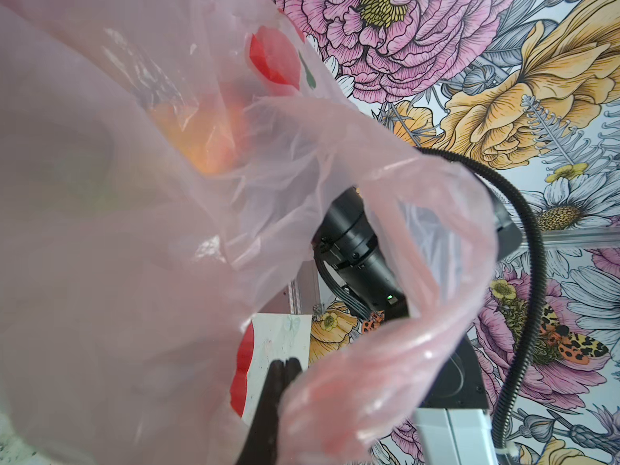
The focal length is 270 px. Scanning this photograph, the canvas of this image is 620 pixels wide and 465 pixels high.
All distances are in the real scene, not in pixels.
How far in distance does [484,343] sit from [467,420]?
68.5 centimetres

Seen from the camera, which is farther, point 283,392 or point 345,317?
point 345,317

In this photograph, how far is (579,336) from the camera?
2.519ft

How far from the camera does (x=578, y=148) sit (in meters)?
0.62

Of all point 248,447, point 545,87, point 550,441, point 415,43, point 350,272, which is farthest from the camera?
point 550,441

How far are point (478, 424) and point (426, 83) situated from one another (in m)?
0.50

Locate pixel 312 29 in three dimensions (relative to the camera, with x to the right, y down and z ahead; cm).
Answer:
(0.3, -31.8, 43.9)

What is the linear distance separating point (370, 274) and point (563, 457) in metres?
0.82

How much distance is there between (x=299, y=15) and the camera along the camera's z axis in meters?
0.42

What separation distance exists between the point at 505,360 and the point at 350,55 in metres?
0.83

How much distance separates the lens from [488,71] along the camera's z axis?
0.50 m

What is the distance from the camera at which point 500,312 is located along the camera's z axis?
84.0cm

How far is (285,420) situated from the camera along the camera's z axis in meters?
0.07

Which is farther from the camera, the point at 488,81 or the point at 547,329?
the point at 547,329

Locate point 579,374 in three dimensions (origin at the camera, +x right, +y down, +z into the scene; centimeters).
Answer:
(66.3, 32.9, 73.1)

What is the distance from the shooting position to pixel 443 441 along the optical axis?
260 millimetres

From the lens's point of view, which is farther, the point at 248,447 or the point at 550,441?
the point at 550,441

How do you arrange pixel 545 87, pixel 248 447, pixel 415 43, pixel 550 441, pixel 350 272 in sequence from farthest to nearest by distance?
pixel 550 441
pixel 545 87
pixel 415 43
pixel 350 272
pixel 248 447

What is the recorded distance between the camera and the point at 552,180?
70.5 centimetres

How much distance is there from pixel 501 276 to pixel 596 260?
23.7 cm

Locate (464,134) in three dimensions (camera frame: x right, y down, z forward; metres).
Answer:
(0.332, -0.200, 0.605)

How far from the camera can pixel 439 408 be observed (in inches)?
9.83

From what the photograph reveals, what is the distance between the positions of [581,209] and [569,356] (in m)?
0.37
